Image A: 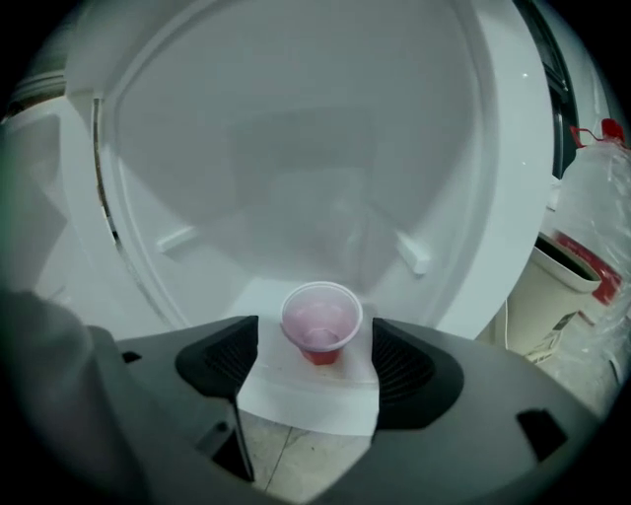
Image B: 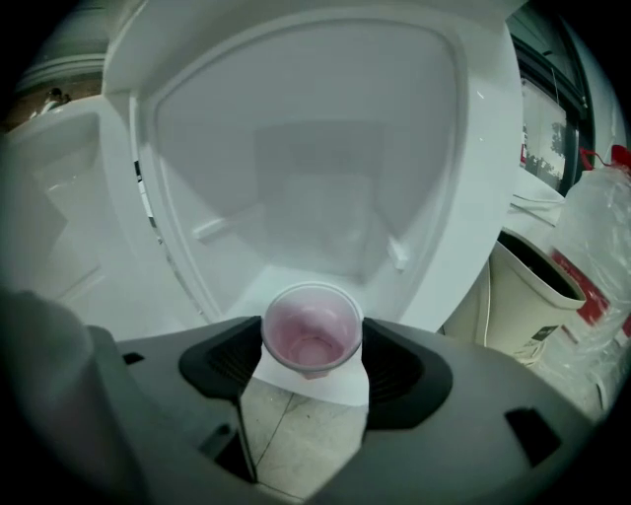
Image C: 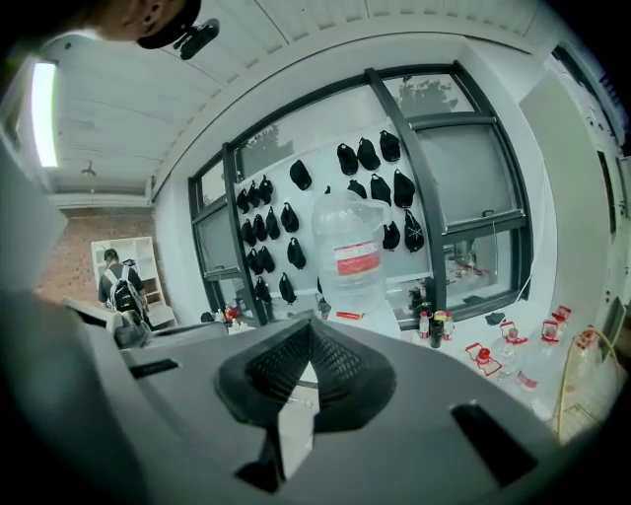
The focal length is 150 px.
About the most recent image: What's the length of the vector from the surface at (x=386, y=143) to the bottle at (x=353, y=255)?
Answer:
94.7 cm
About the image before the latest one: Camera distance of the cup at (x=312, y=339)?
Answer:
10.3 cm
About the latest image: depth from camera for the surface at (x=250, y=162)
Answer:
140.3 cm
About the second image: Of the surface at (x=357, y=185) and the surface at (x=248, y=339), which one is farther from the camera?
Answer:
the surface at (x=357, y=185)
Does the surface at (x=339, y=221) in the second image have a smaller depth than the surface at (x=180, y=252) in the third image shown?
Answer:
yep
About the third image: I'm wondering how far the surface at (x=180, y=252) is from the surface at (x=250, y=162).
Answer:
148.1 cm
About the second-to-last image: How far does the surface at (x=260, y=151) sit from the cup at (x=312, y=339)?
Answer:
24.4 cm
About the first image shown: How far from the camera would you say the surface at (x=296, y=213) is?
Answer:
19.1 cm
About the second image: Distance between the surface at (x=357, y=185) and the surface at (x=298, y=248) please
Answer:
14.0 cm
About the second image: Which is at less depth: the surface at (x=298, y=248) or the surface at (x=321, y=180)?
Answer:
the surface at (x=321, y=180)
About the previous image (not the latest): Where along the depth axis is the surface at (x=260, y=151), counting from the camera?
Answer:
19.2 cm
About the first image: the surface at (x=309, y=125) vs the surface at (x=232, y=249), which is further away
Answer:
the surface at (x=232, y=249)
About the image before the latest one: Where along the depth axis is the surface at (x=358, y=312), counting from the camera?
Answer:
9.2 cm
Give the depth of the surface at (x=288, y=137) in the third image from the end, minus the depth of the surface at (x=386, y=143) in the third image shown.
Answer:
-73.2 cm
